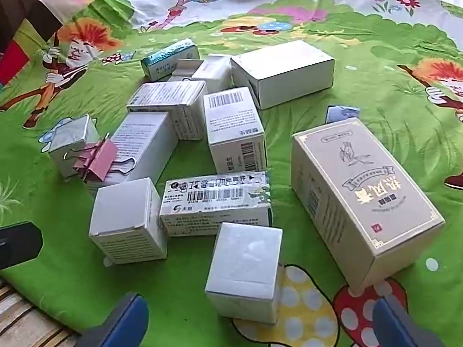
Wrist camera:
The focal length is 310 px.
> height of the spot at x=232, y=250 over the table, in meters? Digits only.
0.044
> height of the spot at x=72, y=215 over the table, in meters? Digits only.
0.000
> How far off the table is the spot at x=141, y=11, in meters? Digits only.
0.022
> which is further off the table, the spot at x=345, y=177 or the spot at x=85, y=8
spot at x=85, y=8
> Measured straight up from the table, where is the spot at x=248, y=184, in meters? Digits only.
0.025
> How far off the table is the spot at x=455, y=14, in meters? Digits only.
0.038
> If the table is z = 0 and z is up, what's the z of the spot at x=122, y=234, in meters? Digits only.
0.038
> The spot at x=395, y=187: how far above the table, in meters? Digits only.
0.051
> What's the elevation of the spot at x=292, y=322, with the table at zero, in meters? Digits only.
0.000
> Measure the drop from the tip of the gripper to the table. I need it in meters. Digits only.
0.054
